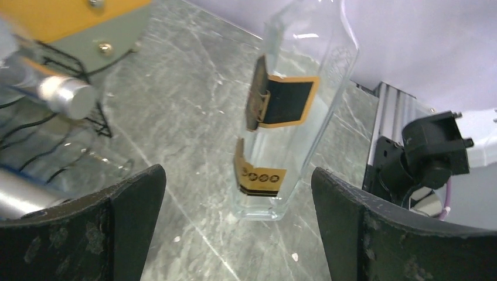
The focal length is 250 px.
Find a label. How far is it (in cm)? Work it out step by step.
Location: (259, 181)
Opposite edges: (234, 159), (278, 191)
Size in pixels = √((278 − 234)² + (191 − 159)²) = 54 px
Physical size ≈ 5.3 cm
Distance = focal length × physical size / size in pixels = 250 × 5.3 / 54 = 24.5 cm
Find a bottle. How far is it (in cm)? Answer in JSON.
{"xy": [306, 61], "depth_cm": 18.5}
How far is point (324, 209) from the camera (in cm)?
12.5
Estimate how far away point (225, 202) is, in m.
0.364
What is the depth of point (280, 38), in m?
0.179
